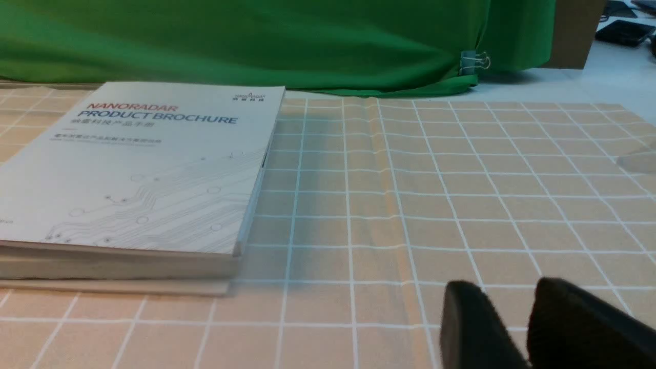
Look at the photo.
Say the depth of pixel (31, 157). (Unit: millimeters) 374
Say the depth of pixel (199, 268). (Unit: millimeters) 293
Say the depth of pixel (124, 298). (Unit: millimeters) 307
Say the depth of pixel (21, 201). (Unit: millimeters) 322
Say the depth of pixel (322, 31). (Unit: millimeters) 571
Say the depth of pixel (601, 146). (Unit: millimeters) 489
Need depth of pixel (125, 332) from the camera. (Unit: millimeters) 284
